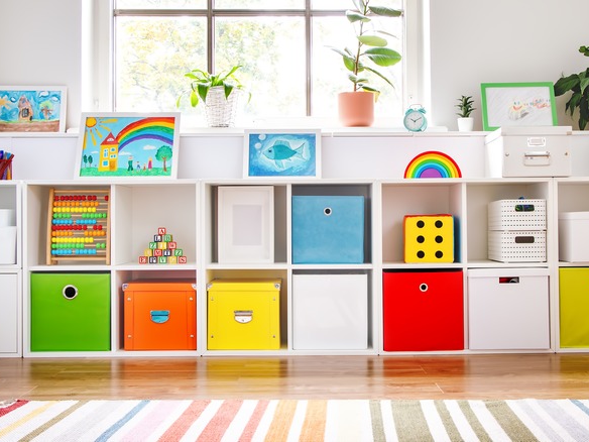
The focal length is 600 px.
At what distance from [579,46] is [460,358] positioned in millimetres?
1850

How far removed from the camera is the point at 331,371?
2437mm

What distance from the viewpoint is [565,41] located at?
3179 mm

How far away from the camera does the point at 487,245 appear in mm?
3110

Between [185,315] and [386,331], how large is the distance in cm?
94

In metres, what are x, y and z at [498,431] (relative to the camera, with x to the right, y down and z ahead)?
(0.59, 0.61, 1.69)

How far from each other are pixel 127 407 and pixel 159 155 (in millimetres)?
1409

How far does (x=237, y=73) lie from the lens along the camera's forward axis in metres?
3.44

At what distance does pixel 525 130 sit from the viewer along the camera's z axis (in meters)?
2.74

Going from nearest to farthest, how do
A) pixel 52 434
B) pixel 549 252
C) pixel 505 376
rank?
1. pixel 52 434
2. pixel 505 376
3. pixel 549 252

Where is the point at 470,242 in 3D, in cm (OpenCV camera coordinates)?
(94, 12, 314)

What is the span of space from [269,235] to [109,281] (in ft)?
2.53

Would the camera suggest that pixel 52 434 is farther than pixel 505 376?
No

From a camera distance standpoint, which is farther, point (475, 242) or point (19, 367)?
point (475, 242)

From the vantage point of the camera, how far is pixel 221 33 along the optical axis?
11.3ft

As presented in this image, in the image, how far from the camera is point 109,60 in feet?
11.2

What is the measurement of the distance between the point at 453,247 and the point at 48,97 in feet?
7.40

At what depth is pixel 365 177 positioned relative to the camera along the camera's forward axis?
3.16m

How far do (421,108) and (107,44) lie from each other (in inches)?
70.1

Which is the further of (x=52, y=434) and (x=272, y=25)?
(x=272, y=25)

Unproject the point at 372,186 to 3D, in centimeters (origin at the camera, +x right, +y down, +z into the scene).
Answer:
(38, -17, 285)

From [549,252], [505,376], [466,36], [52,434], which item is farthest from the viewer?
[466,36]

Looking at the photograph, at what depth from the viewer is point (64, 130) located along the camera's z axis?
322 cm
